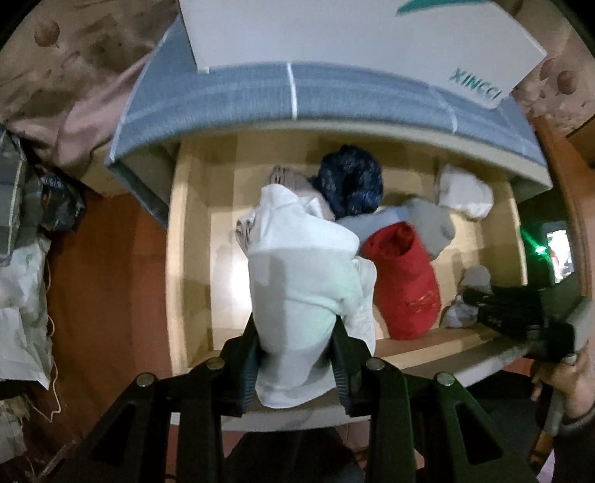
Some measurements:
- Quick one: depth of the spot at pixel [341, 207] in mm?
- 250 millimetres
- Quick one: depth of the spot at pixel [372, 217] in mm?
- 229 millimetres
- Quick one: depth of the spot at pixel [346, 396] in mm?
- 65 millimetres
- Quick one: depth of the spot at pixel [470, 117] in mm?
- 151 millimetres
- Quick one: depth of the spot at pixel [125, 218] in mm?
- 550 millimetres
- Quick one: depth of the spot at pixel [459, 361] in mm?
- 158 millimetres
